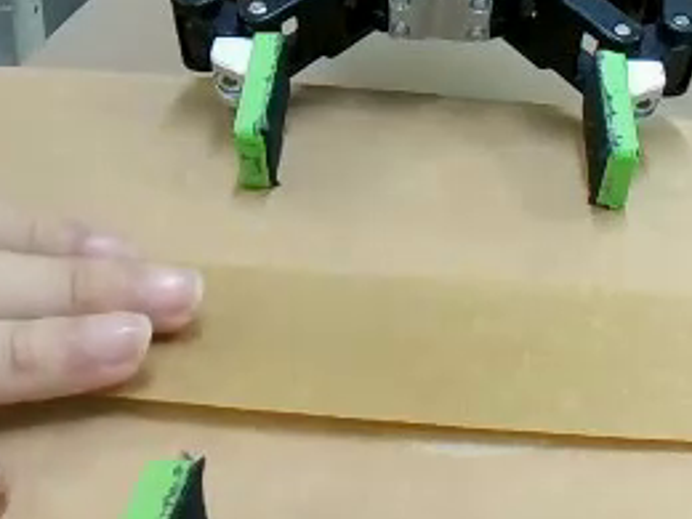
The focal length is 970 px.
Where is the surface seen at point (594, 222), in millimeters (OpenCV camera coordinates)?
(60, -9, 228)

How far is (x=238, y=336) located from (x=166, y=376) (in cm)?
1.8

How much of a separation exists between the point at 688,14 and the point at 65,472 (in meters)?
0.20

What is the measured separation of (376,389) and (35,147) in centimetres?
13.2

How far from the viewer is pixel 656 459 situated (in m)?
0.17

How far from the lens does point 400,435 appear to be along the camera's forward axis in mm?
173

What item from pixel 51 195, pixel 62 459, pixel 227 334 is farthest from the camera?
pixel 51 195

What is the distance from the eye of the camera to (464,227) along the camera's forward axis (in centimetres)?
22.7

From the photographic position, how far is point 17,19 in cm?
105.4

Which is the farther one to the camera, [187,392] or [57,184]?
[57,184]

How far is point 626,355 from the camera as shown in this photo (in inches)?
7.40

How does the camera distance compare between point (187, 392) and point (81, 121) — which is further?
point (81, 121)

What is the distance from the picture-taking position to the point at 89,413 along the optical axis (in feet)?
0.58

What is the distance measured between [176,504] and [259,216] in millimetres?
117

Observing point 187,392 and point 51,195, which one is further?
point 51,195

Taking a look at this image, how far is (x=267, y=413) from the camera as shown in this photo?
0.18 m

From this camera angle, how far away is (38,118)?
271mm

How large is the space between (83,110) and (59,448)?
135 mm

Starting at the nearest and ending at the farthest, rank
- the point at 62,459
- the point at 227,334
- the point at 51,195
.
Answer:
the point at 62,459
the point at 227,334
the point at 51,195

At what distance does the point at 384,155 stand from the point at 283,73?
0.04m

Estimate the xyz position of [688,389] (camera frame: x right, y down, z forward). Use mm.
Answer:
(67, 26, 179)

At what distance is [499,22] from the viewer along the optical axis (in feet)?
0.93

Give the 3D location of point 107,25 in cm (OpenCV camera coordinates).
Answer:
(-15.9, -15.5, 61.8)
